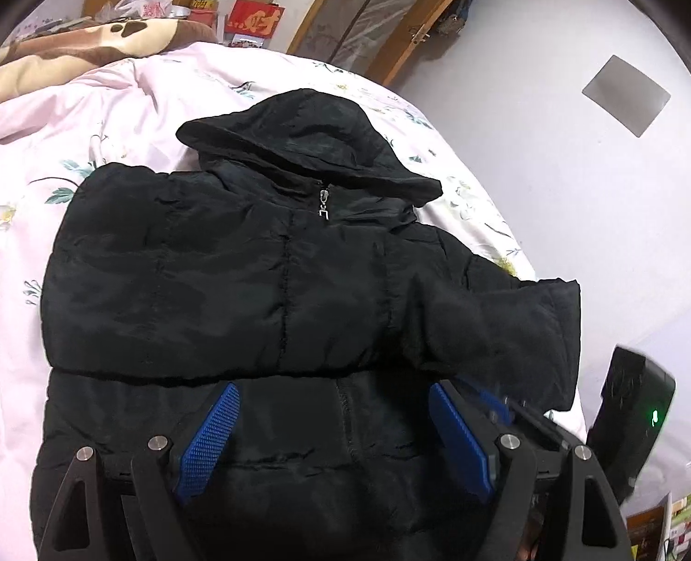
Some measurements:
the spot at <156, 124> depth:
285 mm
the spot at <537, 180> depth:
1033 mm
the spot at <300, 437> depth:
160 mm
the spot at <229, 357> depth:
168 mm
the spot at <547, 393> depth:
162 mm
